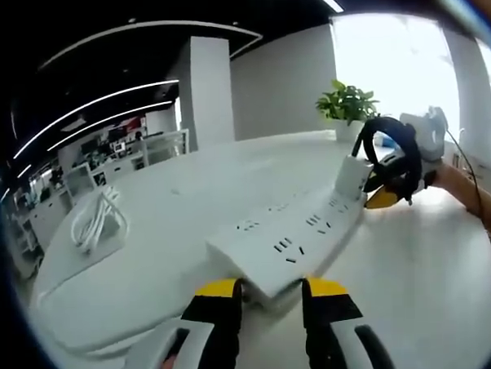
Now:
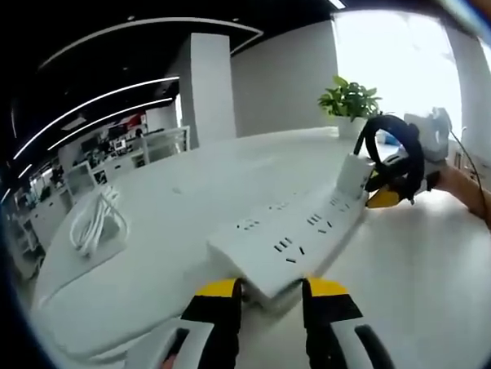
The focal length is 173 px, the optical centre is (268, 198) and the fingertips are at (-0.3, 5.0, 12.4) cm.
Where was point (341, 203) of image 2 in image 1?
[340, 204]
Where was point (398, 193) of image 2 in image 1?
[396, 193]
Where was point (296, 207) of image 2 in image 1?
[295, 208]
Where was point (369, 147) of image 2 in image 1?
[366, 149]
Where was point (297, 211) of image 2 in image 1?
[296, 212]
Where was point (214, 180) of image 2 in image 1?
[212, 181]
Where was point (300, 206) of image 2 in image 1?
[299, 207]
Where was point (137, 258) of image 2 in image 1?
[136, 254]
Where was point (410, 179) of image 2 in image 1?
[408, 179]
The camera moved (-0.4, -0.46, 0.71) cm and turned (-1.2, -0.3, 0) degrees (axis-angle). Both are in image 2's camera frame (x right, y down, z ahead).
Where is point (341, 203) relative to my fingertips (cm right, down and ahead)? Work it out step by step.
In image 1: (340, 204)
Lens distortion: small
Without the rotation = (340, 204) rotated by (1.2, 0.3, 0) degrees = (341, 200)
Parallax in y = 200 - 203 = -3 px, too small to triangulate
Depth by eye ≈ 18.4 cm
Right of the camera ≈ 8.3 cm
Down from the camera ≈ 0.6 cm
From the fingertips = (right, down, depth) - fingertips = (8.3, 0.6, 18.4) - (-0.3, 5.0, 12.4) = (8.6, -4.4, 6.0) cm
Would closing now pinch that exact spot? no
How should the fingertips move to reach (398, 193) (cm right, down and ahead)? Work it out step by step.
In image 1: (396, 193)
Lens distortion: too large to triangulate
Depth by eye ≈ 18.6 cm
Right of the camera ≈ 17.6 cm
Down from the camera ≈ -0.8 cm
From the fingertips = (right, down, depth) - fingertips = (17.6, -0.8, 18.6) - (-0.3, 5.0, 12.4) = (17.9, -5.8, 6.2) cm
Would closing now pinch that exact spot? no
